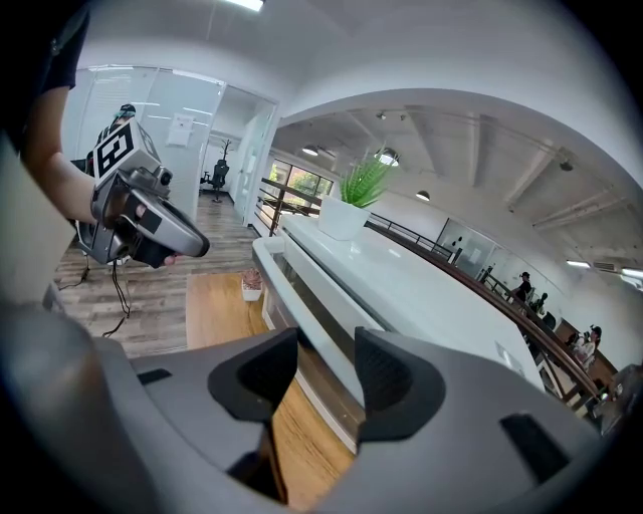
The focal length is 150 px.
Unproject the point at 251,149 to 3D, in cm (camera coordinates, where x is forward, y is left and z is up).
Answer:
(255.3, 151.7, 214.7)

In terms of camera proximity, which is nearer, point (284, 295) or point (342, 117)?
point (284, 295)

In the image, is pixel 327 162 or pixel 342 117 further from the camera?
pixel 327 162

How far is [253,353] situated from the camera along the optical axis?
0.07 m

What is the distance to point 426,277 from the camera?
0.603 feet

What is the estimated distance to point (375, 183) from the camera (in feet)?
0.54

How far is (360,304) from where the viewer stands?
13.3cm

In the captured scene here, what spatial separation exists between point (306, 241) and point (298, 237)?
18 mm

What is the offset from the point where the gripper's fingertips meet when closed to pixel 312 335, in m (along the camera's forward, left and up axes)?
(0.001, 0.003, -0.009)

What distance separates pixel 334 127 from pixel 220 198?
3.94 metres

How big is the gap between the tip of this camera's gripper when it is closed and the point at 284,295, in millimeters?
41

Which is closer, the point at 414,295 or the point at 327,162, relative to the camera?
the point at 414,295

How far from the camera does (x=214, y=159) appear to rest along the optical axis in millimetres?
3326

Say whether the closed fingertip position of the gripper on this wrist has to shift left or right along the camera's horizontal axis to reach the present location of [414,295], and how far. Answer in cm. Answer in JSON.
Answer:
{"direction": "right", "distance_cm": 9.1}

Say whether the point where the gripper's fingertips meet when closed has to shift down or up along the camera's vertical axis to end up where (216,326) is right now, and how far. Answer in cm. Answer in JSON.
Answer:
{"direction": "down", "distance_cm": 11.1}

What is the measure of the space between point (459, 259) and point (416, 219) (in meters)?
2.22

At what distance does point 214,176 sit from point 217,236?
290.7cm

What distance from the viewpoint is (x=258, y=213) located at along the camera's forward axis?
10.102 feet

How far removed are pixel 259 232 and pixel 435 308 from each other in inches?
112.91

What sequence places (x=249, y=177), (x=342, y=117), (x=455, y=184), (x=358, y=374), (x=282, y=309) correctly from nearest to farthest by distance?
1. (x=358, y=374)
2. (x=282, y=309)
3. (x=249, y=177)
4. (x=342, y=117)
5. (x=455, y=184)

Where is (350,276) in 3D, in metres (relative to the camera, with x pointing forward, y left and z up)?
(0.139, -0.022, -0.021)

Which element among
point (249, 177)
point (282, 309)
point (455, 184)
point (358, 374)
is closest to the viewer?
point (358, 374)

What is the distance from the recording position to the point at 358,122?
317.5 centimetres

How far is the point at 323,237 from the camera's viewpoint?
7.57 inches

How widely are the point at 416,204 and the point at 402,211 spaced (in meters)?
0.61

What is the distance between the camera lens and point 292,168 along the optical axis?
501.5 centimetres

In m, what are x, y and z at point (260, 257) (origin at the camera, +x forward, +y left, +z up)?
(0.154, 0.070, -0.003)
